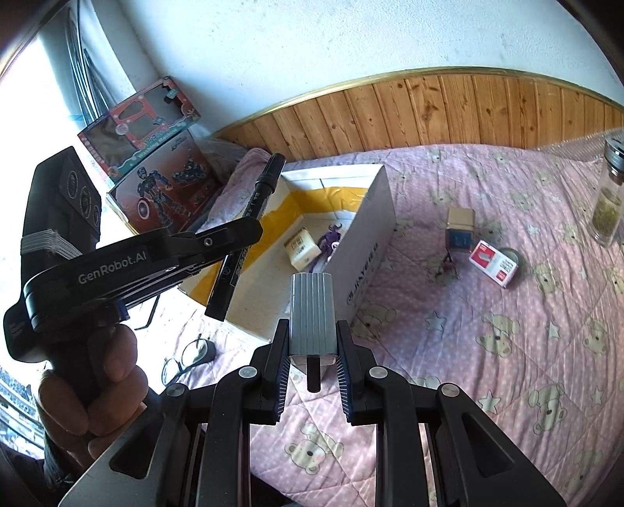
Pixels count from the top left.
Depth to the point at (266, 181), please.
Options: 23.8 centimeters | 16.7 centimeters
16.7 centimeters
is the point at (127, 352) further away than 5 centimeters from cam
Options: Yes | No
Yes
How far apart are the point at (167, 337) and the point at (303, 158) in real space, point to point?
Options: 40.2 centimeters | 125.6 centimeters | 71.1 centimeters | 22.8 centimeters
71.1 centimeters
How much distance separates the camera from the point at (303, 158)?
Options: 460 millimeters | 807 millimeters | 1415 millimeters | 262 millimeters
807 millimeters
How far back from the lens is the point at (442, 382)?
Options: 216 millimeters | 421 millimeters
216 millimeters
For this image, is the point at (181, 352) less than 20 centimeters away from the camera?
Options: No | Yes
No
